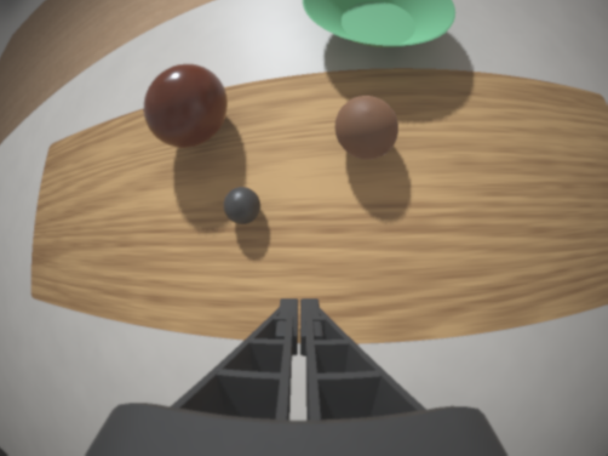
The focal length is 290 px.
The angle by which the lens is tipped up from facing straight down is 13°.
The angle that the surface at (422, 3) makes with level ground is 46°.
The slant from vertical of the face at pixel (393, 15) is 90°.
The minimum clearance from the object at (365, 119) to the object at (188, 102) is 8.2 centimetres.
